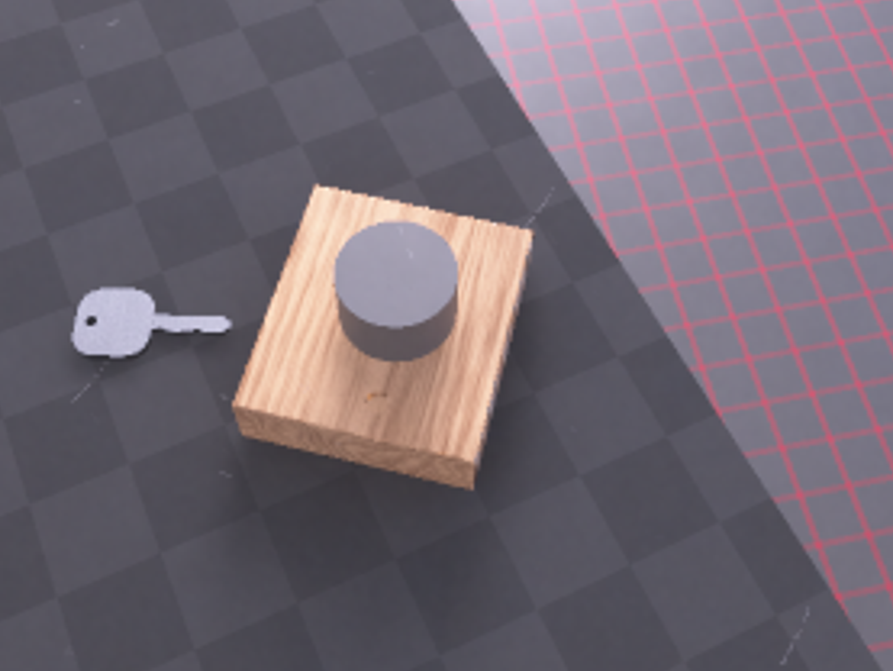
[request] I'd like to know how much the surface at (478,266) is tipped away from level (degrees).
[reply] 0
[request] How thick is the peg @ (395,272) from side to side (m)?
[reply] 0.04
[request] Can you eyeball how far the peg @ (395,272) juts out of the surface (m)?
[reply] 0.02
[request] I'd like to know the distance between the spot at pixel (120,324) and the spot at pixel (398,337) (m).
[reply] 0.11
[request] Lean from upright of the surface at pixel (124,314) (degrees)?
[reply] 90
